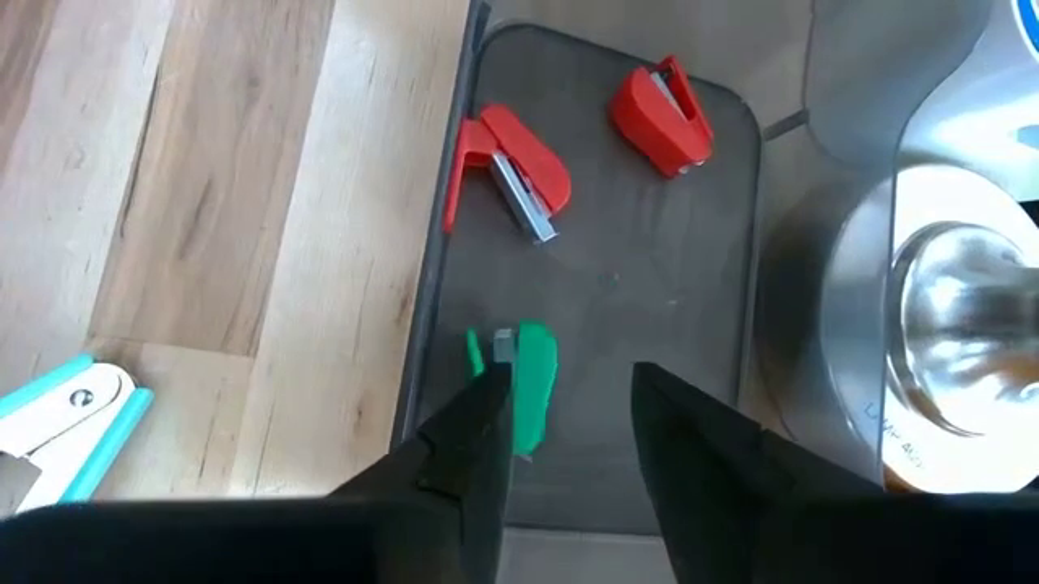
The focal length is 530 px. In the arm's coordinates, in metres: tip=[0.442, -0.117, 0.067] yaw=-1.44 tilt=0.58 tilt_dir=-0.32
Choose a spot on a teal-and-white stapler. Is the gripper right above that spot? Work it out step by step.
Teal-and-white stapler: at (70, 416)
Going straight down, the gripper lands at: (527, 380)
Gap right in the picture: about -0.115 m
Gap up in the picture: about -0.010 m
Picture right, in the arm's axes = (cos(yaw), sin(yaw)) = (cos(-1.44), sin(-1.44)) = (0.130, -0.991)
Picture up, in the arm's axes = (-sin(yaw), cos(yaw)) = (0.991, 0.130)
Move = gap right * picture right + gap up * picture up = -0.115 * (0.130, -0.991) + (-0.010) * (0.991, 0.130) = (-0.025, 0.113) m
New position = tip + move = (0.442, -0.117) + (-0.025, 0.113) = (0.417, -0.004) m
Length of the move = sqrt((-0.025)^2 + 0.113^2) = 0.116 m
Lined up (within 0.02 m)? 0.116 >= 0.02, so no
